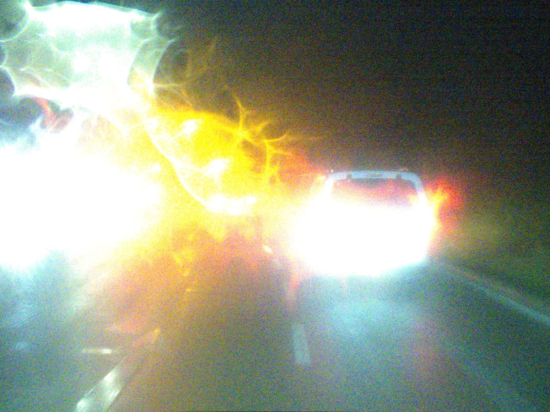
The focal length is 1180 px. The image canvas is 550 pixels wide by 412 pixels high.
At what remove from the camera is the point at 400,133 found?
1626 centimetres

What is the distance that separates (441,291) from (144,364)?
694 centimetres

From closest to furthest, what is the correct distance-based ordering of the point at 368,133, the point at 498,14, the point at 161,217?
the point at 368,133, the point at 498,14, the point at 161,217

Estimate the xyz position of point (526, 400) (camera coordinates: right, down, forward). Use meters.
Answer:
(1.88, 1.45, 8.85)

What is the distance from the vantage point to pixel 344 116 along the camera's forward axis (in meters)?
16.2

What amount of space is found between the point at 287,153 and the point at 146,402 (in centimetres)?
809

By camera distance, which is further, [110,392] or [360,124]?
[360,124]

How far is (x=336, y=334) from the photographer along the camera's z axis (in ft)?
53.1

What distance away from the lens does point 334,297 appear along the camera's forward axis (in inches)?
640

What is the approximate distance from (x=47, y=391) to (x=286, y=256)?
25.3 ft

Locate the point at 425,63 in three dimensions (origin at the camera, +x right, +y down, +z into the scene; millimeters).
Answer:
(2052, -1936, 16123)

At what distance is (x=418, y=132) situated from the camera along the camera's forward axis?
16344mm

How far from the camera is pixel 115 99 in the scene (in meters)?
52.6

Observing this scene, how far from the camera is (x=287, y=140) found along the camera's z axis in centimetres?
1612

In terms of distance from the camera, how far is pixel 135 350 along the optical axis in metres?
11.1

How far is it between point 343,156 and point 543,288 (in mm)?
4375

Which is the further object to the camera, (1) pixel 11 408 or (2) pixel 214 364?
(2) pixel 214 364

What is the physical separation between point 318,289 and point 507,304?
2.59 metres

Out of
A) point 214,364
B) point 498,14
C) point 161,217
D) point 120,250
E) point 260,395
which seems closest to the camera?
point 260,395

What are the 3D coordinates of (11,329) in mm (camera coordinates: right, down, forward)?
(-2945, 1374, 13140)

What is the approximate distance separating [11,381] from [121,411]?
1.62 meters

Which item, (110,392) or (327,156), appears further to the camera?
(327,156)

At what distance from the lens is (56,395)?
8867 mm
